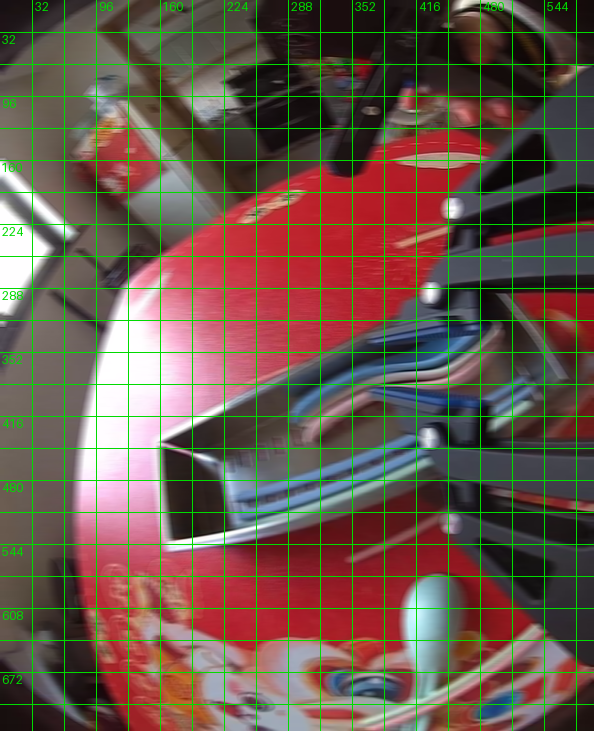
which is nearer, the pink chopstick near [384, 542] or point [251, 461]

pink chopstick near [384, 542]

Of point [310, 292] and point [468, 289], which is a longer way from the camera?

point [310, 292]

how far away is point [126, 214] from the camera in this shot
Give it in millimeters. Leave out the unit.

1435

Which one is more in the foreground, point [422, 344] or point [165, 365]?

point [422, 344]

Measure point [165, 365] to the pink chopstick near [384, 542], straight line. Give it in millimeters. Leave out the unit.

302

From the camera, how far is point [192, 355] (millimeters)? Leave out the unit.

301

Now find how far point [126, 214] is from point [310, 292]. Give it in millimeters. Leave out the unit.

1959

